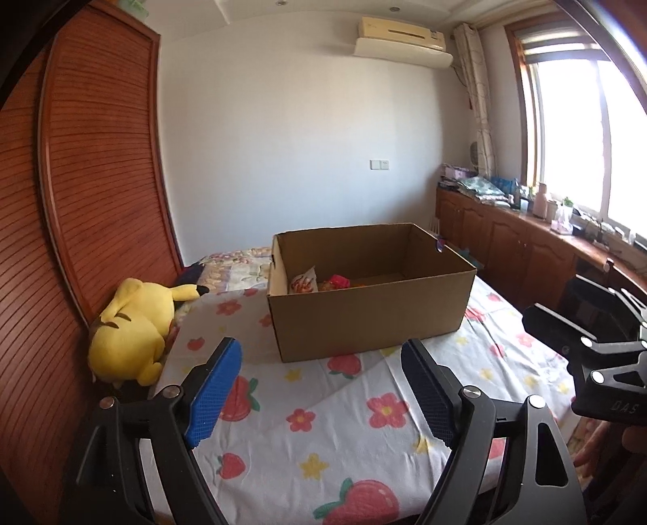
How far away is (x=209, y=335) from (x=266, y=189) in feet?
5.428

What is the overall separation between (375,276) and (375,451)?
1.019 feet

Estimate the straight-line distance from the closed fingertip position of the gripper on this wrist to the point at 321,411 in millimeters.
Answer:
132

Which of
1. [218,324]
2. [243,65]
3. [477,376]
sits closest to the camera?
[477,376]

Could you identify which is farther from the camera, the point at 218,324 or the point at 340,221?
the point at 340,221

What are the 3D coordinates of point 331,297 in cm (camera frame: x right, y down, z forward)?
(0.9, 1.9, 24.1)

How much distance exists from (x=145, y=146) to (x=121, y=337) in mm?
762

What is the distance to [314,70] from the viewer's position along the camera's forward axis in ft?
4.814

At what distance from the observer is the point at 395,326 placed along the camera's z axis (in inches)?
10.93

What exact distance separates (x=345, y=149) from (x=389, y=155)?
1.115ft

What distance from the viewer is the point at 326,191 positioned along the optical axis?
1.835 meters

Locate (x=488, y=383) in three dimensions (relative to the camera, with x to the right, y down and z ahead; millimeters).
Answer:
(181, 115, 221)

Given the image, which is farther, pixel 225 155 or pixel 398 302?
pixel 225 155

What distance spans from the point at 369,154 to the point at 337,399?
6.101 ft

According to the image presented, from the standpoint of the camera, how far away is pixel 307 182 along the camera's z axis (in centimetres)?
180.2

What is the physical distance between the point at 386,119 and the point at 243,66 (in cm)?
119.7

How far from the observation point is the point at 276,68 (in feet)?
4.759

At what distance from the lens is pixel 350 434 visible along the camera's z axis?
0.197 m

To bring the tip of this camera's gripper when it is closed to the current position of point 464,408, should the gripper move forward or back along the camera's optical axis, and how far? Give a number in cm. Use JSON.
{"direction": "back", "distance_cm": 6.8}

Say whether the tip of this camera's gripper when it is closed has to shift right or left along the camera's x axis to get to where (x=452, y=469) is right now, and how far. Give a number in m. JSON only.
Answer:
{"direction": "right", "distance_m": 0.030}

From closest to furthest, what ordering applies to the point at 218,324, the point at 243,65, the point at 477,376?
the point at 477,376 < the point at 218,324 < the point at 243,65

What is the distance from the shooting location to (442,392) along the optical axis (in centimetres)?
7.0

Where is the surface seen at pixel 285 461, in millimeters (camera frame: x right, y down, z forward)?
(-31, 155, 176)

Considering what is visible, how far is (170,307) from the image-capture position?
22.90 inches

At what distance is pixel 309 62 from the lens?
1.440 metres

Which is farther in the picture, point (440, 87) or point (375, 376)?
point (440, 87)

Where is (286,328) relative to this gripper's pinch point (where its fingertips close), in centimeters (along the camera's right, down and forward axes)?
(-3.6, 1.6, 12.2)
